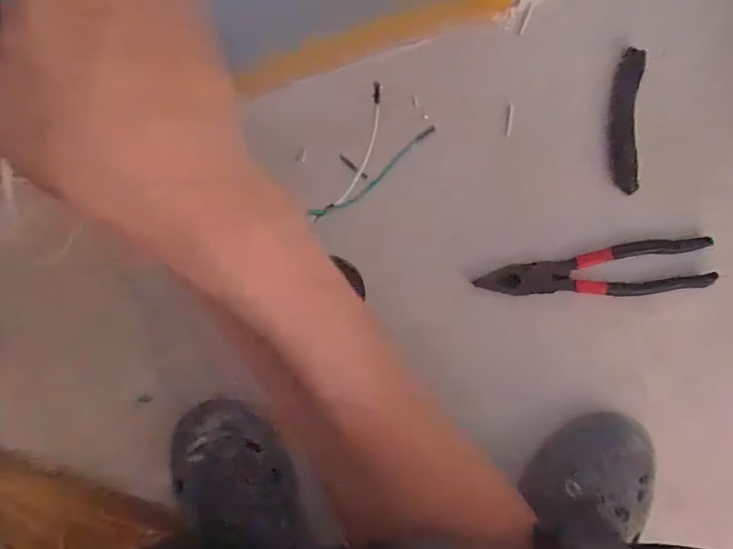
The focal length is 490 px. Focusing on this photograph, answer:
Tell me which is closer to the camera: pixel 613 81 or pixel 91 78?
pixel 91 78

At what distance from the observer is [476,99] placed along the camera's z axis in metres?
0.458

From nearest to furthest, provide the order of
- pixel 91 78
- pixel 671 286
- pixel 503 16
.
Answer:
pixel 91 78, pixel 503 16, pixel 671 286

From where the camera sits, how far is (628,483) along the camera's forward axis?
0.463 meters

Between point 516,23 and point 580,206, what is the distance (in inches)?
7.04

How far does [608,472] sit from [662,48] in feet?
1.329

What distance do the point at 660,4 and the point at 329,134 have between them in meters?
0.317

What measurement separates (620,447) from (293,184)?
39.6 cm

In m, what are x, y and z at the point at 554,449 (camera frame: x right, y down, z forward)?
(0.202, 0.188, 0.525)

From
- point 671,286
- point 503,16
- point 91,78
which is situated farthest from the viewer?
point 671,286

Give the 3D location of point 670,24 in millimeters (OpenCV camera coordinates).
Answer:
(276, -227, 442)

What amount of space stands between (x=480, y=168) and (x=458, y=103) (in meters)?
0.064

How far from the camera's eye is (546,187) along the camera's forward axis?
460 millimetres

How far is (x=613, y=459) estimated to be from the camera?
0.465m

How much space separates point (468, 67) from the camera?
45.0cm

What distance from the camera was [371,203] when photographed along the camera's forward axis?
489 mm

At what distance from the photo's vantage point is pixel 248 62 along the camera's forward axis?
16.03 inches

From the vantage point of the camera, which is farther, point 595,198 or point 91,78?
point 595,198

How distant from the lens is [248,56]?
1.338 feet

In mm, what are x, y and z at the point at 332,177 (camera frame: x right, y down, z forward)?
(-33, -93, 469)

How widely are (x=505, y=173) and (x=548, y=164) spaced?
4.0 cm

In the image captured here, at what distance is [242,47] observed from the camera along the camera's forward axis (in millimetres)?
404

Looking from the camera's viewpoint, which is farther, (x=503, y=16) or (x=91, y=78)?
(x=503, y=16)
